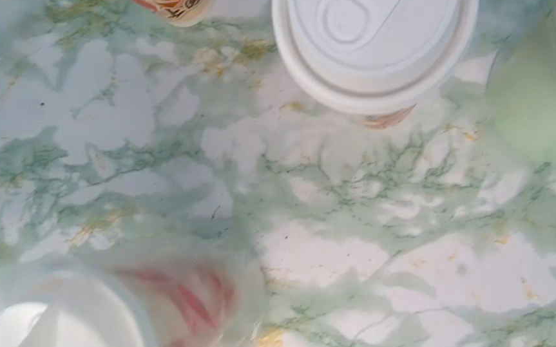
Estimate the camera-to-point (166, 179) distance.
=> 15.0 inches
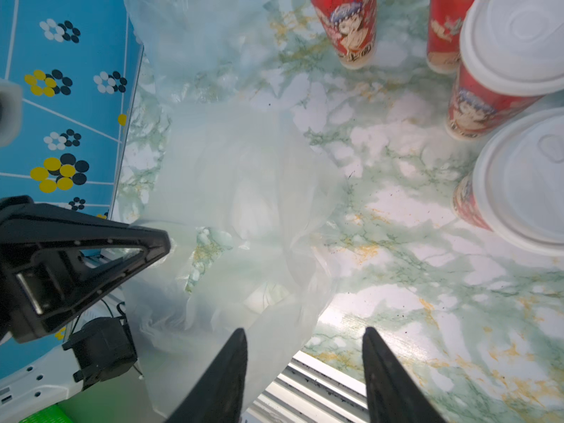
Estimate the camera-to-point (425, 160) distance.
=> 12.3 inches
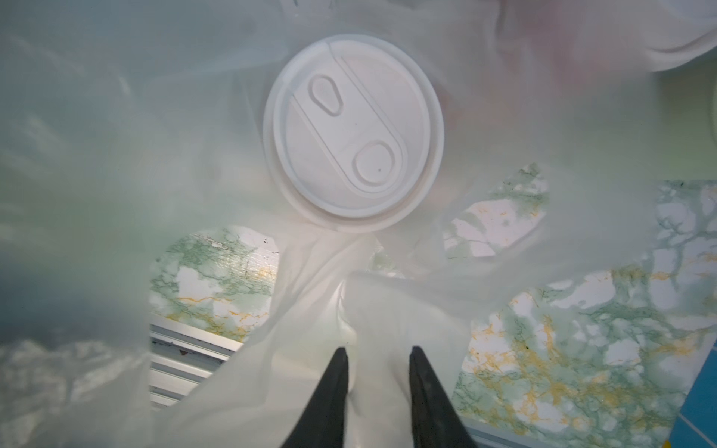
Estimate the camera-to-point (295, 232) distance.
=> 11.4 inches
